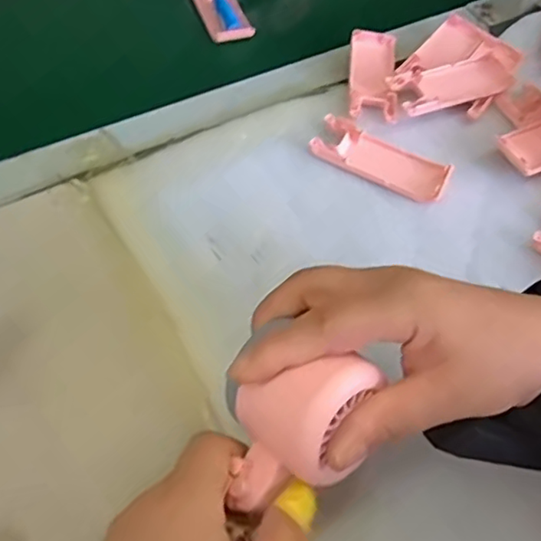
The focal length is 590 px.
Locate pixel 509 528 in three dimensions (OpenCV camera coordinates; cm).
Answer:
(12.8, 13.7, 34.3)

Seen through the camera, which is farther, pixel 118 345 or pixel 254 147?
pixel 254 147

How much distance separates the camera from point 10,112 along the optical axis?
687 millimetres

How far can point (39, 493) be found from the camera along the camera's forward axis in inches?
12.66

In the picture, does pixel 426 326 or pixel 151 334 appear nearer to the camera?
pixel 426 326

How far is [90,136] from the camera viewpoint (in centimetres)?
45.2

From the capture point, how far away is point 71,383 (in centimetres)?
36.0

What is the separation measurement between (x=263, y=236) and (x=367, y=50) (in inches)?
8.50

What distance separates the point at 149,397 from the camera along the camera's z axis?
0.359m

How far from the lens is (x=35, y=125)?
2.302 ft

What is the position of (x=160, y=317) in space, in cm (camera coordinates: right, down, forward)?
(-7.2, 3.0, 38.5)

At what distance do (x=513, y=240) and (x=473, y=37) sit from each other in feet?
0.738

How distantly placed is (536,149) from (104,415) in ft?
1.194

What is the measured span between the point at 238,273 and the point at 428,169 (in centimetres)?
17.2

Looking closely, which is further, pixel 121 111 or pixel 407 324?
pixel 121 111

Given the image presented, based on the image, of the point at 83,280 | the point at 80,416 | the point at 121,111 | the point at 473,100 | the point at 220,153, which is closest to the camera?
the point at 80,416

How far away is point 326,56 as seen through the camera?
1.734 feet

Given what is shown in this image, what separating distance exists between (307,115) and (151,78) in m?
0.329

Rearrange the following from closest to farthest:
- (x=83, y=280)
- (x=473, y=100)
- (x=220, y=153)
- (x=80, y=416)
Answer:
(x=80, y=416), (x=83, y=280), (x=220, y=153), (x=473, y=100)

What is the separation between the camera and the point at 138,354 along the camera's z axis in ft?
1.223

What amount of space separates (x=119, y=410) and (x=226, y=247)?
0.427 ft

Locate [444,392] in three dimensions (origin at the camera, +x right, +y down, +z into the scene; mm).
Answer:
(70, 49, 251)

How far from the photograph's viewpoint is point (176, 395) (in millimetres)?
361
